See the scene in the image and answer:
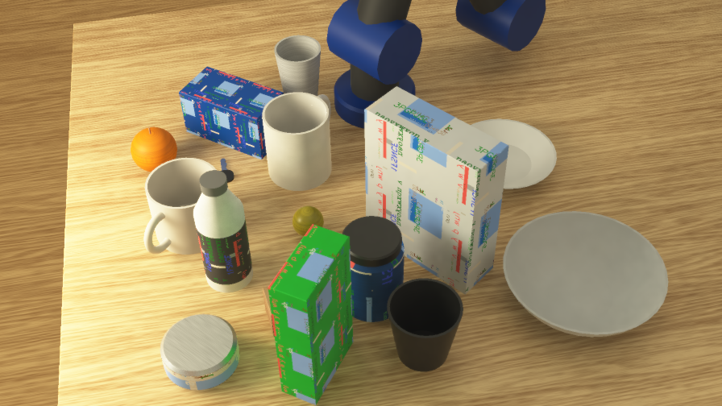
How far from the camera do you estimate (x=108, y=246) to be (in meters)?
1.17

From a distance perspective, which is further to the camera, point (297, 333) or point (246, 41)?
point (246, 41)

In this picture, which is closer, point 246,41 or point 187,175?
point 187,175

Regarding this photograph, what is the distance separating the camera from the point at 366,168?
1.11 meters

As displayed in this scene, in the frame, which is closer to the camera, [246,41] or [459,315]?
[459,315]

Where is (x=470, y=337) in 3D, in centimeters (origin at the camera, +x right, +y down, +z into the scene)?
(12.6, 15.5, 106.5)

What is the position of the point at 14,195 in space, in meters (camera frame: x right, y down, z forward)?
(-0.973, -0.021, 2.595)

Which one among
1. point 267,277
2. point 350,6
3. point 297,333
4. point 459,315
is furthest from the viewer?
point 350,6

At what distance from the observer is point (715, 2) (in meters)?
1.54

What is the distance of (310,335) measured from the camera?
0.92m

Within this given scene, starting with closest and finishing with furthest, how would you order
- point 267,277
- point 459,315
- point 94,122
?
point 459,315
point 267,277
point 94,122

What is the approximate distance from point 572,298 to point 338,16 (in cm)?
49.4

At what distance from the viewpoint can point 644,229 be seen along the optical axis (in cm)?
118.0

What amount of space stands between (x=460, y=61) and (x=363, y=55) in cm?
24.6

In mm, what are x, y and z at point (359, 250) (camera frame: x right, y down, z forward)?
(-1, 52, 1010)

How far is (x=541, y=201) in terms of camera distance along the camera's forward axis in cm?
121.9

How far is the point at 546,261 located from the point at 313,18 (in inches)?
24.60

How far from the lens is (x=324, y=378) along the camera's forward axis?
100.2 centimetres

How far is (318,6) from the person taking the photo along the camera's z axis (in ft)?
5.09

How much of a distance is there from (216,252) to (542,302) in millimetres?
387

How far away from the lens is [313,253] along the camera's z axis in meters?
0.92

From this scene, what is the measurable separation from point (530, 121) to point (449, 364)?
17.54 inches

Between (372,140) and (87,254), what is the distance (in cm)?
39.6
